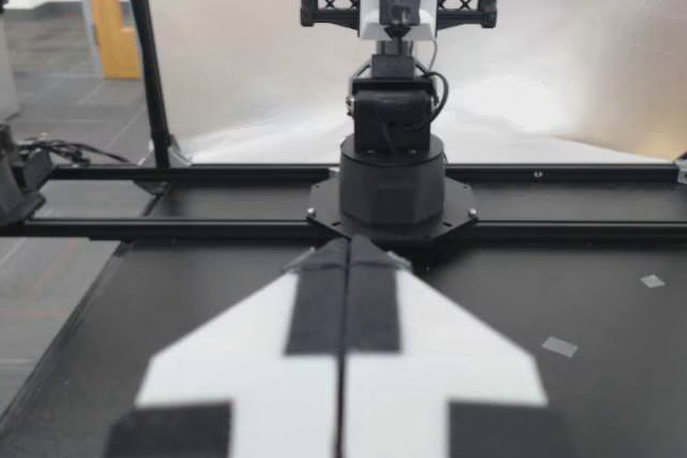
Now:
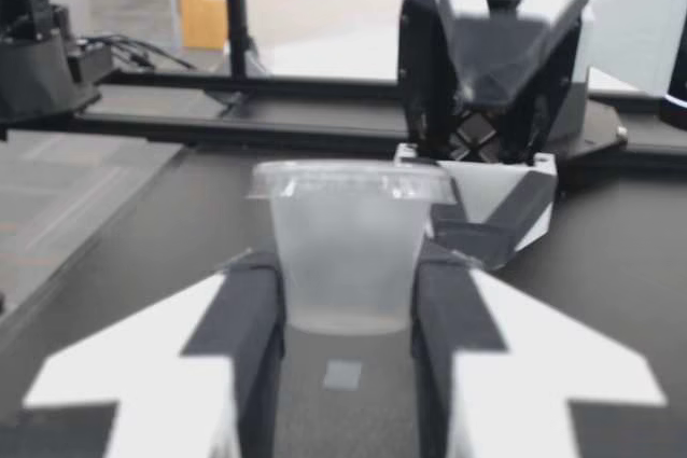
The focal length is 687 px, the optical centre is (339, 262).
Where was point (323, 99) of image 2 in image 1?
[238, 184]
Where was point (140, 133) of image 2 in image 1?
[83, 233]
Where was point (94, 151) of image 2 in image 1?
hidden
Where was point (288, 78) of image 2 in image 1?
[206, 166]
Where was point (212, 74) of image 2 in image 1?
[140, 167]
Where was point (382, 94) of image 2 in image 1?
[289, 177]
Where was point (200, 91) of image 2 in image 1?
[131, 181]
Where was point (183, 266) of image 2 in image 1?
[133, 365]
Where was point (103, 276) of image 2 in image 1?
[72, 379]
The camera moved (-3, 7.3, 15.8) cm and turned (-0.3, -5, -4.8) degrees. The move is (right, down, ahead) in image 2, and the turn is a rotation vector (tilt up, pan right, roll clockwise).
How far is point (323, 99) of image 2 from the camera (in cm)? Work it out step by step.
Match in image 1: (238, 184)
Lens distortion: small
Without the rotation = (238, 184) rotated by (0.3, 5, 4.8) degrees = (305, 175)
Parallax in y = 175 - 99 = 76 px
Pixels from centre = 175 - 262 = -87 px
Depth = (focal length × move down - pixels from centre × move ahead) / parallax = (687 × 7.3 - (-87) × 15.8) / 76 = (5015.1 - (-1374.6)) / 76 = 6389.7 / 76 = 84.1 cm
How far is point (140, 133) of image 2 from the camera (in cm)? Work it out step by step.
Match in image 1: (83, 233)
Lens distortion: small
Without the rotation = (83, 233) rotated by (0.3, 5, 4.8) degrees = (152, 212)
Parallax in y = 212 - 133 = 79 px
Pixels from centre = 212 - 262 = -50 px
Depth = (focal length × move down - pixels from centre × move ahead) / parallax = (687 × 7.3 - (-50) × 15.8) / 79 = (5015.1 - (-790)) / 79 = 5805.1 / 79 = 73.5 cm
